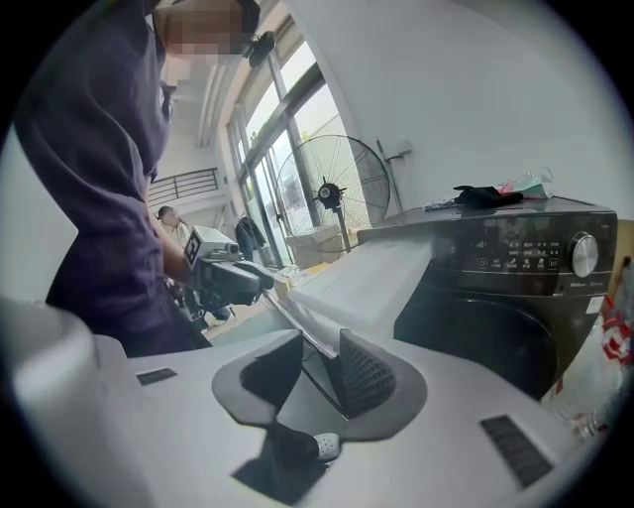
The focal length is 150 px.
Between pixel 360,203 and pixel 403,139, which is nearer the lens?
Answer: Pixel 403,139, I think.
Work out how far pixel 243,177 is from the camera's viewpoint. Report lengths in feet.
Answer: Somewhere near 11.5 feet.
Guess how far pixel 434,291 is from the lens. Report lengths in feet.
Answer: 0.9 feet or so.
From the camera's point of view, is pixel 272,231 or pixel 274,191 farther away?
Answer: Pixel 272,231 is deeper.
Give the depth of pixel 204,201 relative to the camera. Report lengths in feet.
Answer: Roughly 13.5 feet.
Please give distance of pixel 360,203 from pixel 434,291. Report lengths in feet.
Answer: About 3.5 feet, straight-line.
